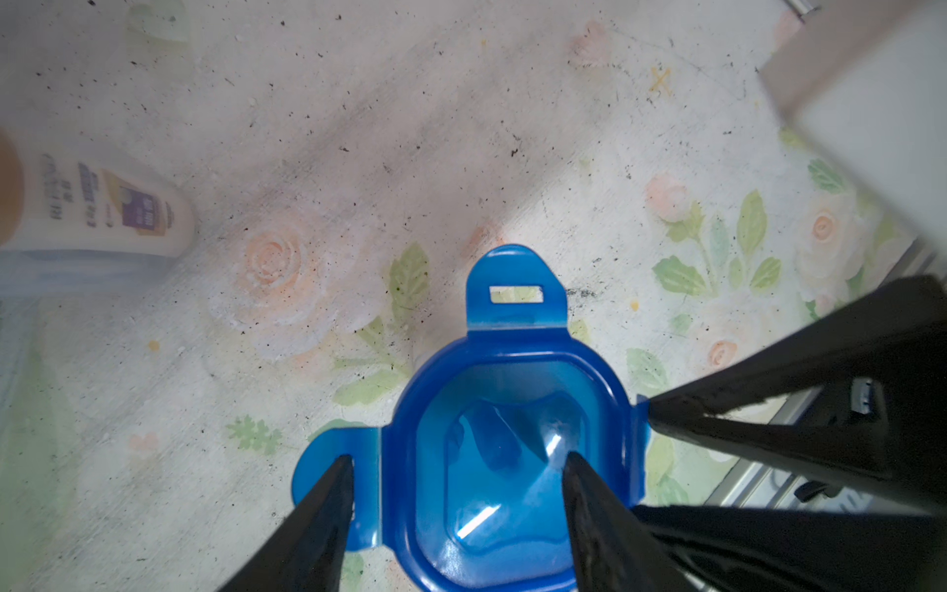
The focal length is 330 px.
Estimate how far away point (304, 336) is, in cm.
23.0
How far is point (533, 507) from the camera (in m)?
0.104
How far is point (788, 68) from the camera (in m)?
0.296
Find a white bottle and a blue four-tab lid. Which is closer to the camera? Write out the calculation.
White bottle: at (97, 204), depth ≈ 14.4 cm
Blue four-tab lid: at (512, 450), depth ≈ 10.3 cm
Depths: 10.3 < 14.4
Closer to the camera: blue four-tab lid
